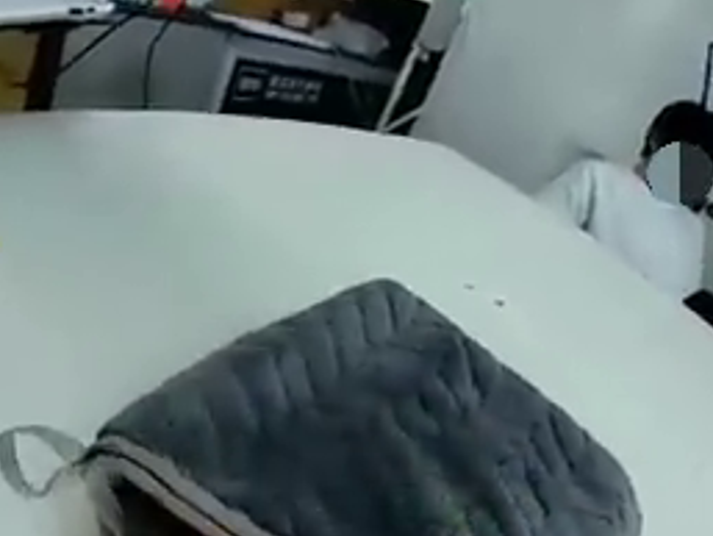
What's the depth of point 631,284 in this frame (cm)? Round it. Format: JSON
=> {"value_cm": 86}
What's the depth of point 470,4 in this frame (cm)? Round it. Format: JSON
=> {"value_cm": 253}
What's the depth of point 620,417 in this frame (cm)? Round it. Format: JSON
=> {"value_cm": 44}
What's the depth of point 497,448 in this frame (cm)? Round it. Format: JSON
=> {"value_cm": 21}
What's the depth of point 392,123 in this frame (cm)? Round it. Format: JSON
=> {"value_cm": 265}
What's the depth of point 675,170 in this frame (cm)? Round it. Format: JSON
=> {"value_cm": 139}
